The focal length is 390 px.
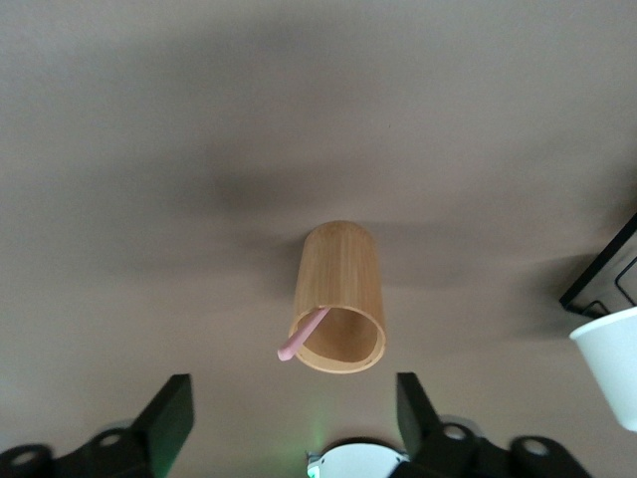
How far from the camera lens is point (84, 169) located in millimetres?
378

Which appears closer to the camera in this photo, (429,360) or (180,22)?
(180,22)

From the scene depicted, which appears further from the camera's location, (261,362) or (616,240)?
(261,362)

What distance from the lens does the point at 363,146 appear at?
35.2 centimetres

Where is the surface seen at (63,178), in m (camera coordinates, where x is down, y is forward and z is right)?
(-0.062, 0.384, -0.260)

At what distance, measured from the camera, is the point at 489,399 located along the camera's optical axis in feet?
1.806

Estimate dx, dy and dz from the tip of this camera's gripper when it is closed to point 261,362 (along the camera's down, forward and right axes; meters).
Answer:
(0.109, 0.365, -0.071)

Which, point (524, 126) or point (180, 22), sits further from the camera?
point (524, 126)

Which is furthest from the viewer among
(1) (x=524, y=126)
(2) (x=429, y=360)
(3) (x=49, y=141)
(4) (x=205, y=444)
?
(4) (x=205, y=444)

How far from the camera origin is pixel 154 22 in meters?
0.302

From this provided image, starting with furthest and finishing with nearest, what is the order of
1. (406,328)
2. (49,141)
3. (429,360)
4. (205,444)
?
(205,444) → (429,360) → (406,328) → (49,141)

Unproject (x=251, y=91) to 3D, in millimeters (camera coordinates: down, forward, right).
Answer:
(-128, 328, -60)

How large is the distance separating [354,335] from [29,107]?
362 millimetres

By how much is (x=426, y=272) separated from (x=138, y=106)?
1.087 ft

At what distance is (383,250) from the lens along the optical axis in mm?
415

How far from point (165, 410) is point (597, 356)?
365mm

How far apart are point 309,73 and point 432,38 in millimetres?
101

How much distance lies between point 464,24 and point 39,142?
0.392 metres

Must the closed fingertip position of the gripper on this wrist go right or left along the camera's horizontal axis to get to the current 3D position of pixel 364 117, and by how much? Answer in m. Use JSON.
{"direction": "right", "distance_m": 0.049}

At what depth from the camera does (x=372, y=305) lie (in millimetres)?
317

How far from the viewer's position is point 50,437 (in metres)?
0.673

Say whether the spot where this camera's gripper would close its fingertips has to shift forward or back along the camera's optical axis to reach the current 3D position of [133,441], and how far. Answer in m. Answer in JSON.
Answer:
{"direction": "back", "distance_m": 0.057}

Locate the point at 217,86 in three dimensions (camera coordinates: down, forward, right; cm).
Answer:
(-13.2, 32.7, -8.8)

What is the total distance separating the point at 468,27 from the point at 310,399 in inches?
19.85

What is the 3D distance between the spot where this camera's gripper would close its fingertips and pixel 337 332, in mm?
205

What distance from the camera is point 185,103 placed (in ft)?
1.104

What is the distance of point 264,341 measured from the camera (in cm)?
50.3
